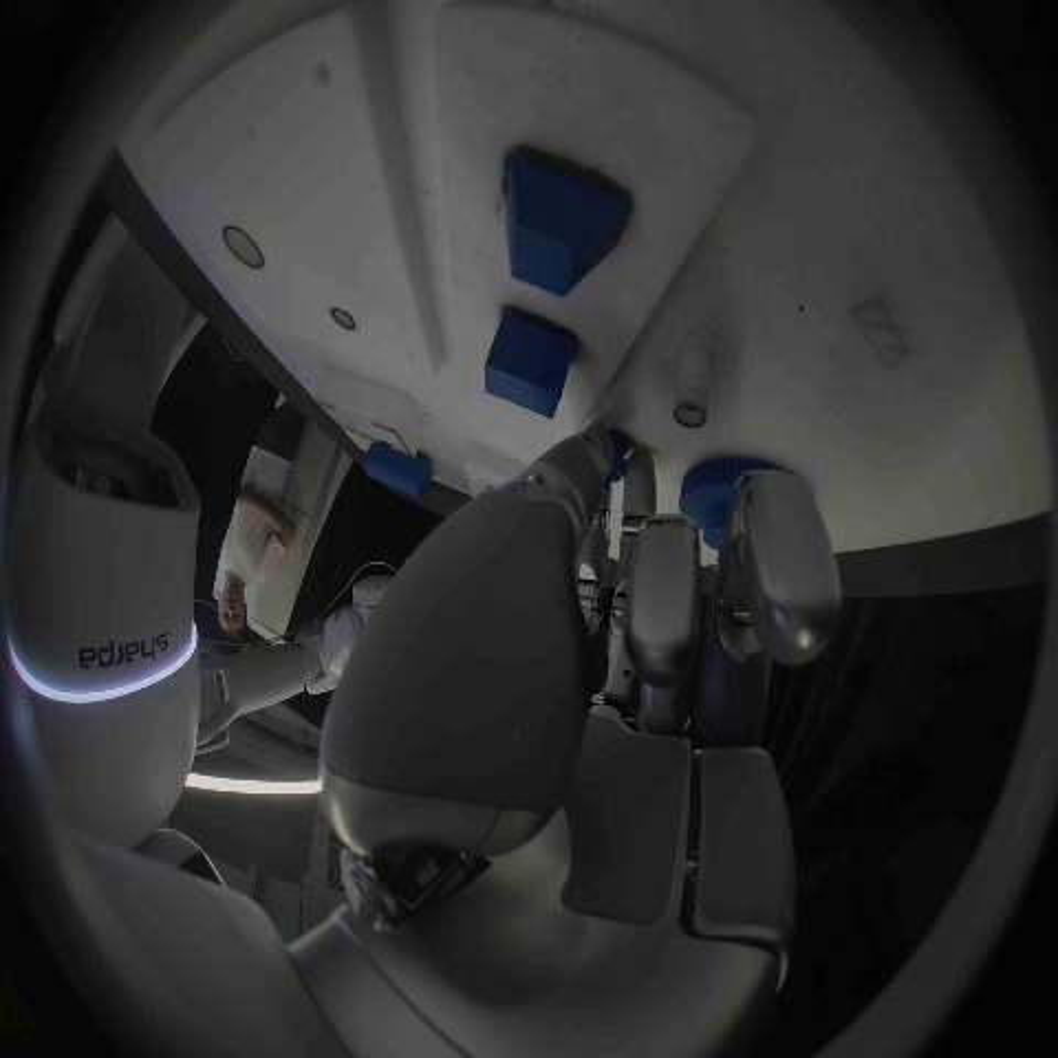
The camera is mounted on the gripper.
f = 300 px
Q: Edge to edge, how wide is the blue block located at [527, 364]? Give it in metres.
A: 0.020 m
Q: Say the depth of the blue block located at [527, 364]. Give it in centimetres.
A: 7.3 cm
